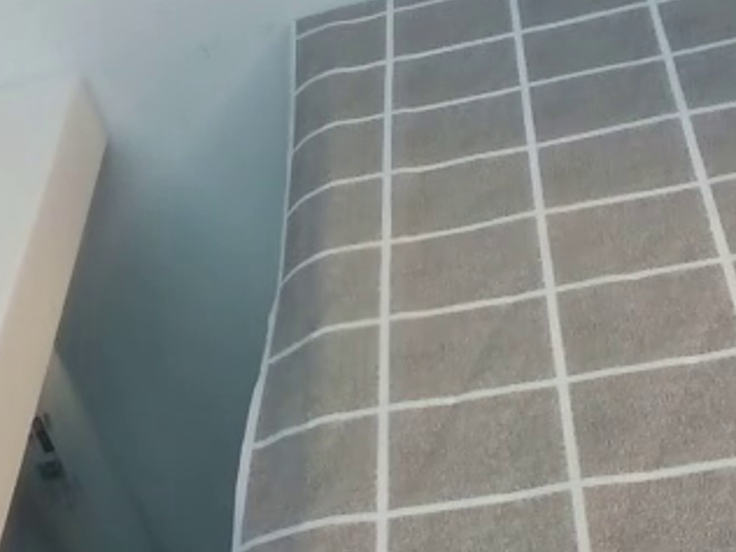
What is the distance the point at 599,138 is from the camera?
1.604 ft

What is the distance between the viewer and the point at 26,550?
29.22 inches

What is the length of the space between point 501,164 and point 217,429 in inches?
13.22

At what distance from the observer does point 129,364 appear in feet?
2.45

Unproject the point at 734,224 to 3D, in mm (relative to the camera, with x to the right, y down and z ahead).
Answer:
(110, -15, 431)

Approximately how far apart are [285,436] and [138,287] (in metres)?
0.33

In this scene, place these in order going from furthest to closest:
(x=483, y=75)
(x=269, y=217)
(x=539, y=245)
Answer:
(x=269, y=217) → (x=483, y=75) → (x=539, y=245)

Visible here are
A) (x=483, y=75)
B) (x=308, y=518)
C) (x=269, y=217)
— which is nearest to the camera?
(x=308, y=518)

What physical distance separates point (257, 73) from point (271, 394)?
256 mm

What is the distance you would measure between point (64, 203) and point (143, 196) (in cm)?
10.3

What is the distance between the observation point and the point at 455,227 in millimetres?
467

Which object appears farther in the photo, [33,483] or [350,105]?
[33,483]

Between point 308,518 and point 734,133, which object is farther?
point 734,133

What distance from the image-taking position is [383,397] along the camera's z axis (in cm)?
40.5

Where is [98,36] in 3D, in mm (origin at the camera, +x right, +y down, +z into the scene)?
(-119, -106, 633)

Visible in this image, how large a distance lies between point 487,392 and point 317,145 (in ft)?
0.56

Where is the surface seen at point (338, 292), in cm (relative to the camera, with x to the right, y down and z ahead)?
(-0.9, 0.5, 45.4)

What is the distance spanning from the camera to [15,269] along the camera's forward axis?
522mm

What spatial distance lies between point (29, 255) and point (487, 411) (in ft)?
0.73

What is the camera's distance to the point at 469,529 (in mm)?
354

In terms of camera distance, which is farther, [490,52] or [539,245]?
[490,52]

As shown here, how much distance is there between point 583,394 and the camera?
1.263 feet

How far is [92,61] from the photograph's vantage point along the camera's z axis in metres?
0.64
